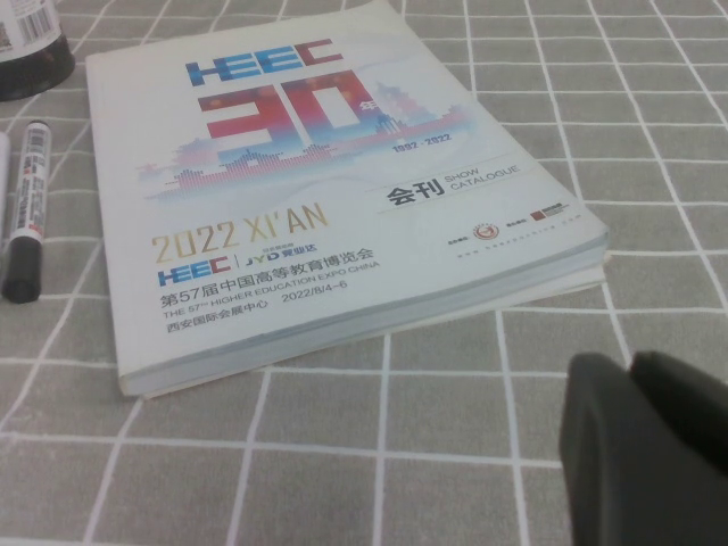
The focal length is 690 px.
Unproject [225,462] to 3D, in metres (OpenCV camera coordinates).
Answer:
(-0.047, 0.066, 0.249)

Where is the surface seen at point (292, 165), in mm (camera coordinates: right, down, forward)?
(-32, -60, 357)

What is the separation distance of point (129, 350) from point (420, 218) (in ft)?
0.459

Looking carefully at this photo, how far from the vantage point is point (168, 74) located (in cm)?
44.0

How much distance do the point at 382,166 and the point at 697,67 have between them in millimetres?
251

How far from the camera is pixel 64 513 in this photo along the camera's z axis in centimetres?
23.7

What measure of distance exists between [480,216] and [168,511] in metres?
0.182

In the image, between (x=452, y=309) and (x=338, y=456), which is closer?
(x=338, y=456)

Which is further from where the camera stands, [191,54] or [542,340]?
[191,54]

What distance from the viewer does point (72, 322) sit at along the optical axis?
0.304 meters

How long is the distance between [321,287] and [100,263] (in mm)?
117

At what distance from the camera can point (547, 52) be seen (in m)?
0.479

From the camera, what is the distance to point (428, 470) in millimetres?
243

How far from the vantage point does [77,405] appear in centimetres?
27.0

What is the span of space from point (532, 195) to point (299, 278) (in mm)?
119

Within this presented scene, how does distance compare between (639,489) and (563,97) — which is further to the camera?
(563,97)

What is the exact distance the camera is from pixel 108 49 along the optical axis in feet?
1.664

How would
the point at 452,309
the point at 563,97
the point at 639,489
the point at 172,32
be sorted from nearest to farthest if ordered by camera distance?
the point at 639,489
the point at 452,309
the point at 563,97
the point at 172,32

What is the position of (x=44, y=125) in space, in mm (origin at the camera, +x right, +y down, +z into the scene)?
(-192, -96, 429)

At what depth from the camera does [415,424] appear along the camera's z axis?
0.843ft

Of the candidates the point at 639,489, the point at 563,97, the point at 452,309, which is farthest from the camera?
the point at 563,97

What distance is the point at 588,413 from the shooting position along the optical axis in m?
0.101

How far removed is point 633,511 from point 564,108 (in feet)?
1.266
